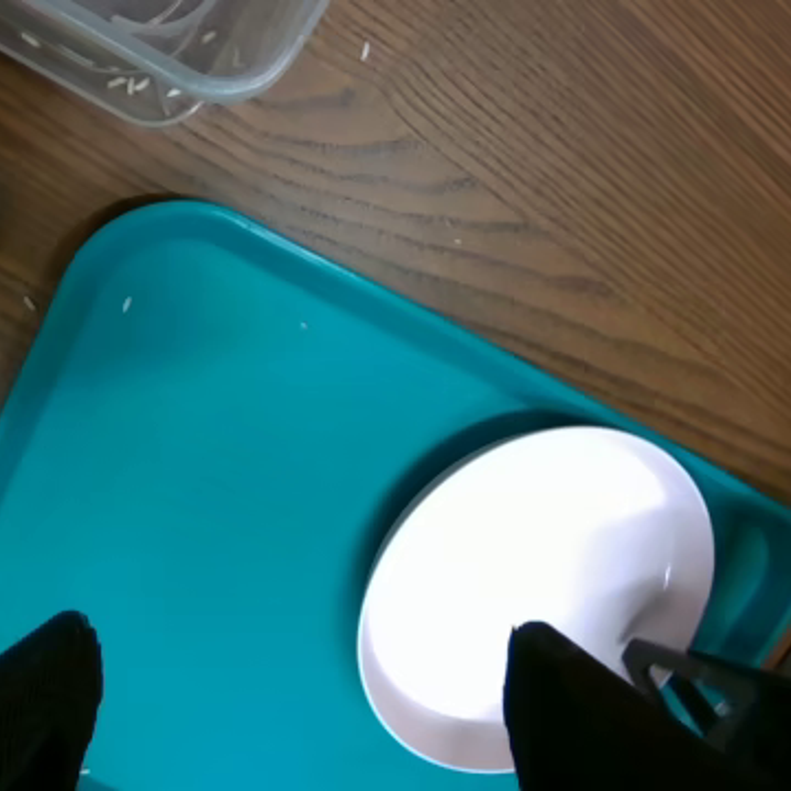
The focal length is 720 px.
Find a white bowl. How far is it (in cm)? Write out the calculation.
Position in the image: (554, 535)
Endpoints: (369, 697), (688, 474)
Size in the image = sqrt((688 - 369)**2 + (697 - 474)**2) = 389 px
Physical size ~ 18.5 cm
Depth = focal length * physical size / size in the image = 720 * 18.5 / 389 = 34.2 cm
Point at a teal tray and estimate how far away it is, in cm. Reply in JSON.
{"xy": [247, 403], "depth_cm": 29.3}
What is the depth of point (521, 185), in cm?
29.6
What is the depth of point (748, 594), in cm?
39.1
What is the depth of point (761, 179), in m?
0.319
